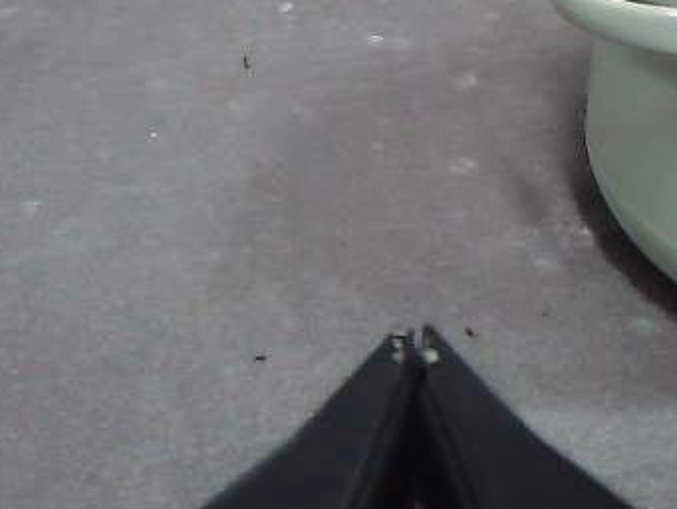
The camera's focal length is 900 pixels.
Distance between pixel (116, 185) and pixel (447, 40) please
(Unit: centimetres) 20.8
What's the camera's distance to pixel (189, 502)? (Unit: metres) 0.269
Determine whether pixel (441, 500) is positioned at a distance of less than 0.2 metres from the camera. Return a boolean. True
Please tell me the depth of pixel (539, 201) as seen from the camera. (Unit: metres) 0.368
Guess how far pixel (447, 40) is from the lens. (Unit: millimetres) 506
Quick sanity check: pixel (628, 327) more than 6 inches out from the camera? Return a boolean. True
